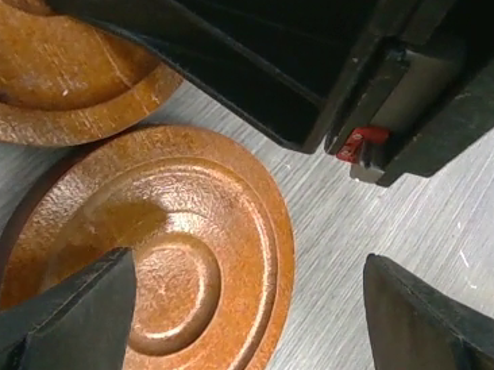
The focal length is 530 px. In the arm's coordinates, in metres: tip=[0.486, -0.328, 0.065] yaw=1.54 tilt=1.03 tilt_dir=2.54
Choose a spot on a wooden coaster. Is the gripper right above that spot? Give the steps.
Wooden coaster: pixel (181, 196)
Going straight down, the gripper lands at: (185, 245)
Offset right in the image ≈ -0.003 m
Offset up in the image ≈ 0.016 m
Image right, in the arm's axes = (cos(yaw), sin(yaw)) = (cos(1.54), sin(1.54)) = (0.031, 1.000)
Image up, in the arm's axes = (-sin(yaw), cos(yaw)) = (-1.000, 0.031)
Move = offset right * image right + offset up * image up = -0.003 * (0.031, 1.000) + 0.016 * (-1.000, 0.031) = (-0.016, -0.003) m
New position = tip + move = (0.486, -0.328) + (-0.016, -0.003) = (0.470, -0.331) m
Length of the move = sqrt((-0.016)^2 + (-0.003)^2) = 0.016 m
Lined up (within 0.02 m)? 0.016 < 0.02, so yes
